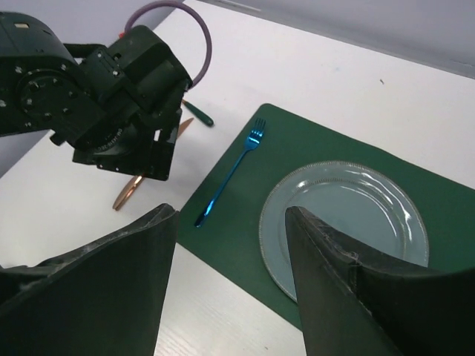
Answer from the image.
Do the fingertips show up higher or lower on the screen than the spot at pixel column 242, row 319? higher
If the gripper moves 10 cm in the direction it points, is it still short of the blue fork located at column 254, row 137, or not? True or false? true
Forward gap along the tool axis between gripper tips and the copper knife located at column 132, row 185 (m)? 0.231 m
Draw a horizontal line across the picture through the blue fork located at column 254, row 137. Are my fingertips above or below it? below
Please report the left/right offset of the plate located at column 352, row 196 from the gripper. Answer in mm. 174 mm to the right
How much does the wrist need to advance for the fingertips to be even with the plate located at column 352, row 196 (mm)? 172 mm
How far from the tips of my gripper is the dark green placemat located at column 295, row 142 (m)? 0.372 m
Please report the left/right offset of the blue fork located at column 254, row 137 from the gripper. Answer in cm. 3.5 cm to the right
